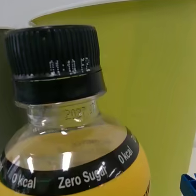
Query: I'm curious how wide the black cap at (x=56, y=62) is. A rough figure will do.
Result: Roughly 3 cm.
Query: Quick one: depth of the black cap at (x=56, y=62)? A rough figure will do.
Result: Approximately 6 cm.
